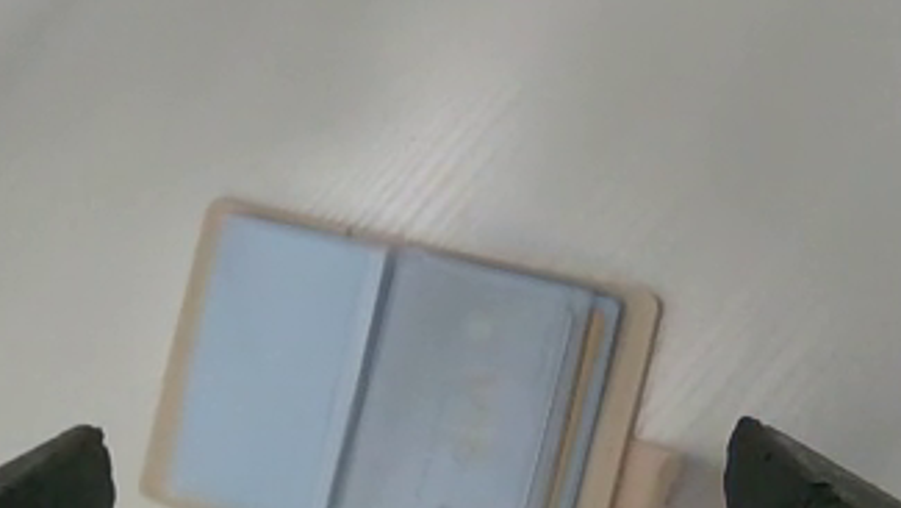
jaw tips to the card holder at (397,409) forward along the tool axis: 10.9 cm
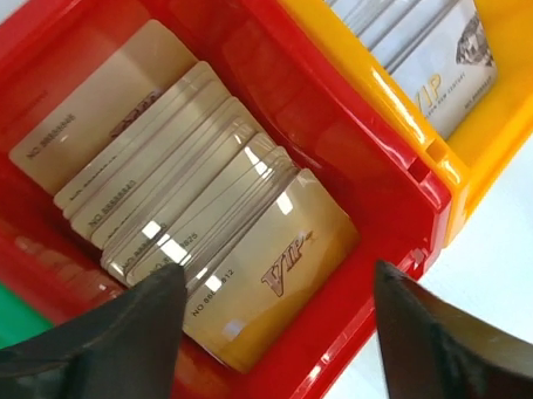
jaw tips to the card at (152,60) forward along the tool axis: 9.9 cm
